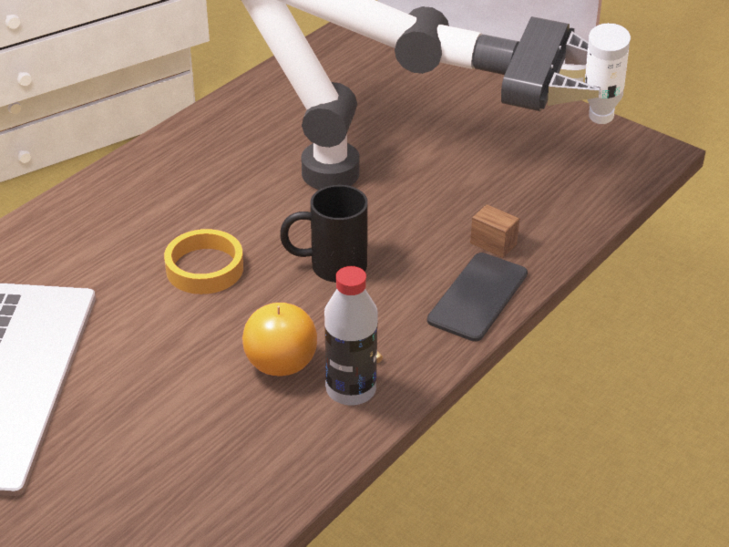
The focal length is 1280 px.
Is the bottle near (607, 69) less than 3 metres away from where the picture was taken? Write 1 for yes and 0 for no.

1

is the phone near (477, 296) closer than 1 metre to the camera
Write 1 for yes and 0 for no.

0

What distance separates the mug near (333, 233) from the camera?

1.47 metres.

The spot at pixel (490, 493) and the spot at pixel (292, 346): which of them is farther from the lens?

The spot at pixel (490, 493).

Is the spot at pixel (370, 172) located more distant from the camera compared to the spot at pixel (81, 101)? Write 1 for yes and 0 for no.

0

